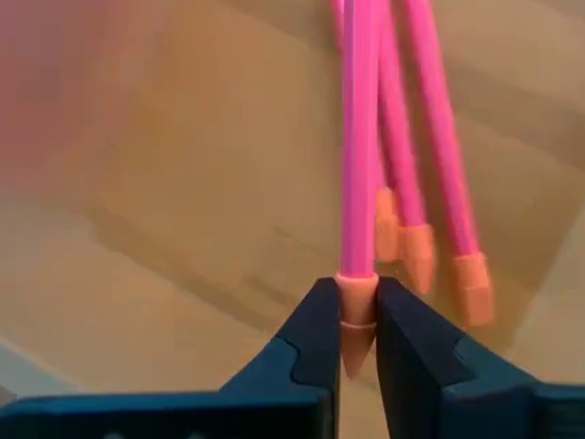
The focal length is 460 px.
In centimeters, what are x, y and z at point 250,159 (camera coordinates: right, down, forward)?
(-1.6, -2.3, 17.3)

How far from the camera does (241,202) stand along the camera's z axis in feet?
0.57

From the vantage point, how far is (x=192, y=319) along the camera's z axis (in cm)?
17.9

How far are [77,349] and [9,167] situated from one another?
81 mm

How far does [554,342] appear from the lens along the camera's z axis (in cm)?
15.3

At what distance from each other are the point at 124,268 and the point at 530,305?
0.505 feet

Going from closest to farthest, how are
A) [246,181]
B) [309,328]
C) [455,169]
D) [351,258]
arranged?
1. [309,328]
2. [351,258]
3. [455,169]
4. [246,181]

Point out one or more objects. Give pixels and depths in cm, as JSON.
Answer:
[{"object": "pink pencil", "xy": [359, 135], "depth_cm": 9.9}]

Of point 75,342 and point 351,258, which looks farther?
point 75,342

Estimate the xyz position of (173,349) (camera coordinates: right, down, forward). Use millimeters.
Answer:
(-47, 52, 181)

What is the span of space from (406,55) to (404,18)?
0.042 feet

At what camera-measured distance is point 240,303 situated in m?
0.17

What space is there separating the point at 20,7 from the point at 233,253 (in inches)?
5.26

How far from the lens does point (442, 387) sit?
0.06m

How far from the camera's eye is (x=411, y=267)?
15.8 centimetres

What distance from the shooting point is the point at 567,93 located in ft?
0.49

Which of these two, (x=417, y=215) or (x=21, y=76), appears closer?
(x=417, y=215)

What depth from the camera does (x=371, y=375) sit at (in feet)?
0.54
